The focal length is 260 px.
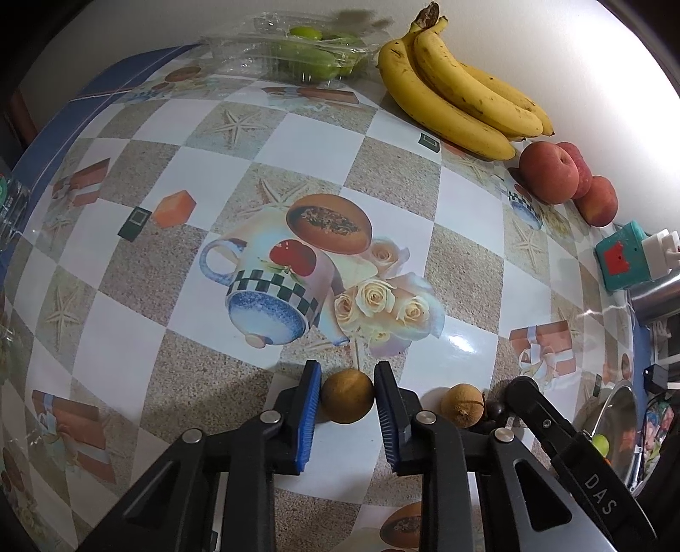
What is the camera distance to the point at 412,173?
0.18m

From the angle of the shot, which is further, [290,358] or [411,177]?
[411,177]

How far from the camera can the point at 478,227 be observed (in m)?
0.18

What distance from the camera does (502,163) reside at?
0.22 m

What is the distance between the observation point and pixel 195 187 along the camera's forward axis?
0.466 ft

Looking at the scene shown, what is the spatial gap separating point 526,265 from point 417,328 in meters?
0.12

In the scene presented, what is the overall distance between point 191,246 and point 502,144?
276 mm

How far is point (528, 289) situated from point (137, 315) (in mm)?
275

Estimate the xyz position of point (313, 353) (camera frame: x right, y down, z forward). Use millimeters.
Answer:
(-16, 28, 132)

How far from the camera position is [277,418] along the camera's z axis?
74mm

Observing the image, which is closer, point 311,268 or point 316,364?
point 316,364

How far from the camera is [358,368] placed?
5.31 inches

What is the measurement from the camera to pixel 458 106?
178mm

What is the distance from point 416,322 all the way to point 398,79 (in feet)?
0.71

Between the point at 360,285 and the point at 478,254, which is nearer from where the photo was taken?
the point at 360,285

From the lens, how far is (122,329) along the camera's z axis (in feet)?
0.37

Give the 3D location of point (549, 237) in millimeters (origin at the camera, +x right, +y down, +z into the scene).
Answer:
(208, -62, 199)

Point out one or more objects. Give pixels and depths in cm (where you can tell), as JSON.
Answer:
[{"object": "steel pot", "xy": [655, 297]}, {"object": "small round brown fruit", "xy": [347, 396], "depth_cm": 10.5}]
